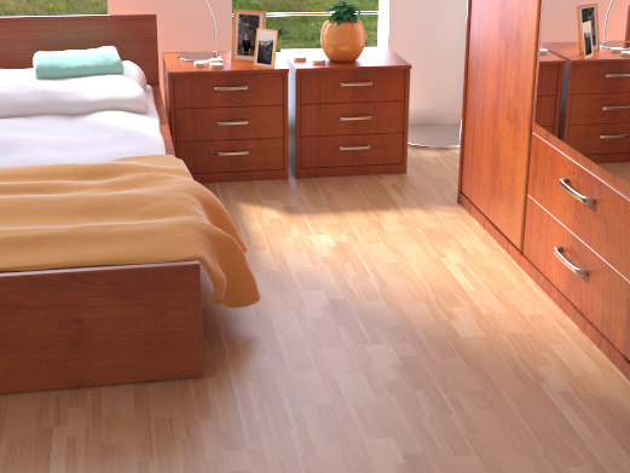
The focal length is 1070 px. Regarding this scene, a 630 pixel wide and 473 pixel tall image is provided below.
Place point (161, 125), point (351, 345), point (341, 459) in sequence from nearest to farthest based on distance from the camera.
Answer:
point (341, 459)
point (351, 345)
point (161, 125)

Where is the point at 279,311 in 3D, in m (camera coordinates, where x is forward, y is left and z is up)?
(2.95, 0.10, -0.21)

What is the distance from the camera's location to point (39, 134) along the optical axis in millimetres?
3529

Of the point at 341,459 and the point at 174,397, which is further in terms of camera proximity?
the point at 174,397

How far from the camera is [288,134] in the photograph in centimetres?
402

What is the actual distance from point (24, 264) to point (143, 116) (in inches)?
52.8

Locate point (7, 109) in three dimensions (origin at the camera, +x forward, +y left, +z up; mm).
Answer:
(3654, 1041, 431)

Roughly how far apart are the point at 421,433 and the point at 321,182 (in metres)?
1.82

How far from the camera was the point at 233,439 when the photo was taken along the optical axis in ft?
7.66

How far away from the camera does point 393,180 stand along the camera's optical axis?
4.07 m

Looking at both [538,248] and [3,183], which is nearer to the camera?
[3,183]

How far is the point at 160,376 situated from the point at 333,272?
31.5 inches

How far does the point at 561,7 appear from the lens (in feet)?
9.28

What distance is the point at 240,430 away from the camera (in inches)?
93.4

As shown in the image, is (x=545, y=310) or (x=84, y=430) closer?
(x=84, y=430)

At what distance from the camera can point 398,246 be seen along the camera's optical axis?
3423mm

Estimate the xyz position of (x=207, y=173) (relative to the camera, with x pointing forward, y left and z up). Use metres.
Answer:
(4.01, 0.40, 0.24)

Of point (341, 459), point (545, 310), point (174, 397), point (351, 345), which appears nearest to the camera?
point (341, 459)

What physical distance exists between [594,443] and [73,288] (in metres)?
1.21

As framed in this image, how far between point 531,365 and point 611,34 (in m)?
0.83

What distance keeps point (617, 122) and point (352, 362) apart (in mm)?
870

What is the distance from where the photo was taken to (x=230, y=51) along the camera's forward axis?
13.8 feet

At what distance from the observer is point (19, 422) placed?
2400 millimetres
